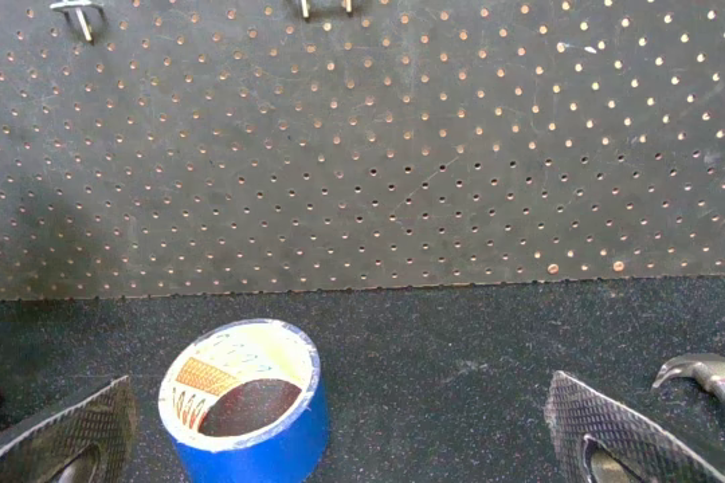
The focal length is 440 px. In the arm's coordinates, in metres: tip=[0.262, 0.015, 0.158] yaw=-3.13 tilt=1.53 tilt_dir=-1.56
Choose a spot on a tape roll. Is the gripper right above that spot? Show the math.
Tape roll: pixel (243, 400)
Spot straight below the gripper: below the image
Error right in the image ≈ -0.080 m
Error up in the image ≈ 0.124 m
Image right, in the arm's axes = (cos(yaw), sin(yaw)) = (cos(-3.13), sin(-3.13)) = (-1.000, -0.012)
Image up, in the arm's axes = (-sin(yaw), cos(yaw)) = (0.012, -1.000)
Move = error right × image right + error up × image up = -0.080 × (-1.000, -0.012) + 0.124 × (0.012, -1.000) = (0.081, -0.123) m
Target = tip + move = (0.262, 0.015) + (0.081, -0.123) = (0.343, -0.108) m
Length of the move = √(0.081² + (-0.123)²) = 0.147 m
Lined up (within 0.02 m)? 0.147 ≥ 0.02, so no
